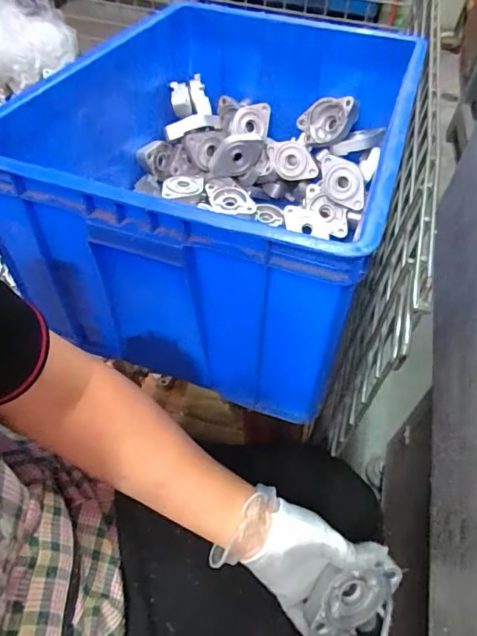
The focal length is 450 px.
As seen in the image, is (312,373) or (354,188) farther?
(354,188)

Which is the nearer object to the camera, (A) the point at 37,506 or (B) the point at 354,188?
(A) the point at 37,506

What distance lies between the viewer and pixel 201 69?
749 mm

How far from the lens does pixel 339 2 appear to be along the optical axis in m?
1.03

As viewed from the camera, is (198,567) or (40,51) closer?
(198,567)

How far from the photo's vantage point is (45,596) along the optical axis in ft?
1.20

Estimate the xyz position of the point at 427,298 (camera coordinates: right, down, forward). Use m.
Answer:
(0.138, -0.014, 0.326)

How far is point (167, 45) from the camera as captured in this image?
0.71 m

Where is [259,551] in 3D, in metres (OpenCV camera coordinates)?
(0.020, 0.215, 0.436)

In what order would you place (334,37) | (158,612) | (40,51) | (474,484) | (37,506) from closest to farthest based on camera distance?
(474,484) < (37,506) < (158,612) < (334,37) < (40,51)

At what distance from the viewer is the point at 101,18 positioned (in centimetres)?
118.7

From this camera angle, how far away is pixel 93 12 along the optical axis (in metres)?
1.18

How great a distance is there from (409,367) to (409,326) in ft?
2.60

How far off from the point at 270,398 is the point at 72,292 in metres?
0.27

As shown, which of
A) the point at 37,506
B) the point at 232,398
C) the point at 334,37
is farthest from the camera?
the point at 334,37

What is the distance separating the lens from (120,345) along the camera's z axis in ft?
1.94

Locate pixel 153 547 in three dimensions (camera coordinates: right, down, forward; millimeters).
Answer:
(-81, 218, 452)

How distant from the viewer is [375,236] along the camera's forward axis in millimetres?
353

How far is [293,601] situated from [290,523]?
92 mm

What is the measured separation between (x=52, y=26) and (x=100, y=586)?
4.209 ft

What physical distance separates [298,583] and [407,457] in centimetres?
50.0

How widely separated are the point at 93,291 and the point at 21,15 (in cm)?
103.9

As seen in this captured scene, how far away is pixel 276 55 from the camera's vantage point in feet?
2.42
